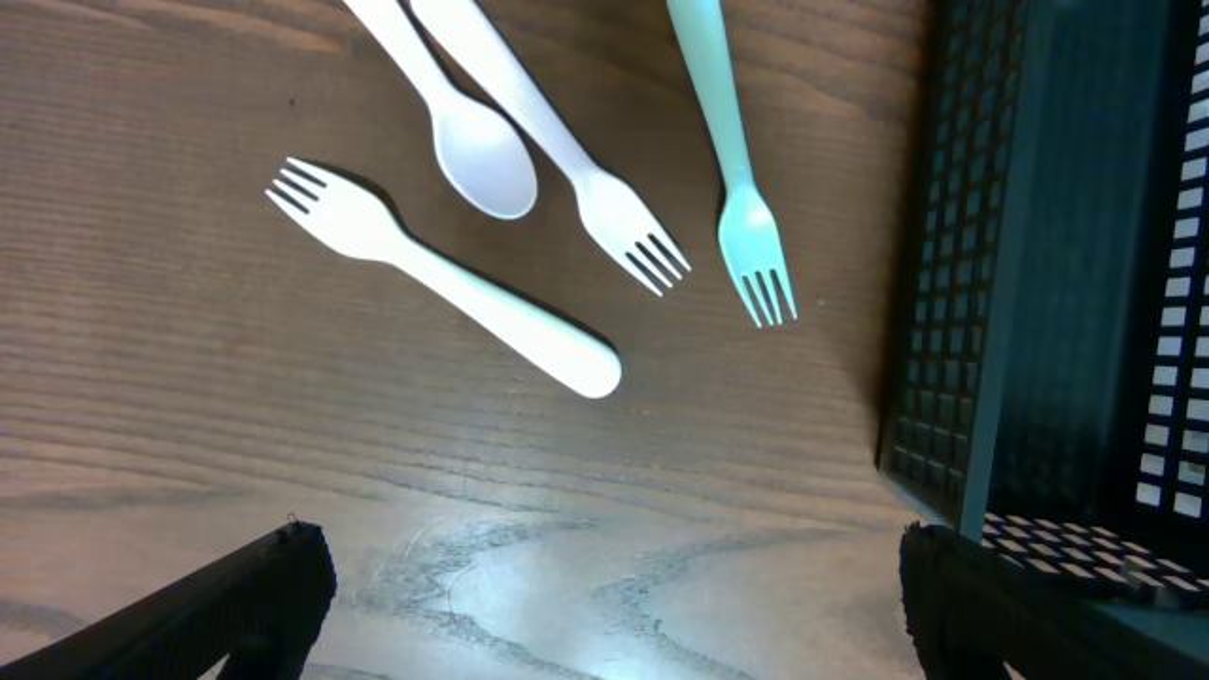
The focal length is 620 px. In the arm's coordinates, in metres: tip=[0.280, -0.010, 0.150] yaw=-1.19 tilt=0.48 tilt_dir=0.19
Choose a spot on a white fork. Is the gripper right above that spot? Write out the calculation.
White fork: at (333, 208)
Spot straight below the gripper: (564, 428)
Gap right in the picture ≈ -0.093 m
Gap up in the picture ≈ 0.087 m
Picture right, in the arm's axes = (cos(yaw), sin(yaw)) = (cos(-1.19), sin(-1.19)) = (0.372, -0.928)
Picture up, in the arm's axes = (-sin(yaw), cos(yaw)) = (0.928, 0.372)
Move = gap right × picture right + gap up × picture up = -0.093 × (0.372, -0.928) + 0.087 × (0.928, 0.372) = (0.046, 0.119) m
Goal = tip + move = (0.280, -0.010) + (0.046, 0.119) = (0.326, 0.109) m
Length of the move = √(0.046² + 0.119²) = 0.128 m
Lined up (within 0.02 m)? 0.128 ≥ 0.02, so no
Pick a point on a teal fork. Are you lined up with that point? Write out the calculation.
Teal fork: at (749, 238)
Spot straight below the gripper: (564, 428)
Gap right in the picture ≈ 0.076 m
Gap up in the picture ≈ 0.079 m
Picture right, in the arm's axes = (cos(yaw), sin(yaw)) = (cos(-1.19), sin(-1.19)) = (0.372, -0.928)
Picture up, in the arm's axes = (-sin(yaw), cos(yaw)) = (0.928, 0.372)
Move = gap right × picture right + gap up × picture up = 0.076 × (0.372, -0.928) + 0.079 × (0.928, 0.372) = (0.102, -0.041) m
Goal = tip + move = (0.280, -0.010) + (0.102, -0.041) = (0.382, -0.051) m
Length of the move = √(0.102² + (-0.041)²) = 0.110 m
Lined up (within 0.02 m)? 0.110 ≥ 0.02, so no
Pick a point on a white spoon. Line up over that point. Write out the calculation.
White spoon: at (484, 159)
Spot straight below the gripper: (564, 428)
Gap right in the picture ≈ -0.034 m
Gap up in the picture ≈ 0.108 m
Picture right, in the arm's axes = (cos(yaw), sin(yaw)) = (cos(-1.19), sin(-1.19)) = (0.372, -0.928)
Picture up, in the arm's axes = (-sin(yaw), cos(yaw)) = (0.928, 0.372)
Move = gap right × picture right + gap up × picture up = -0.034 × (0.372, -0.928) + 0.108 × (0.928, 0.372) = (0.088, 0.072) m
Goal = tip + move = (0.280, -0.010) + (0.088, 0.072) = (0.368, 0.062) m
Length of the move = √(0.088² + 0.072²) = 0.114 m
Already lined up (within 0.02 m)? 0.114 ≥ 0.02, so no
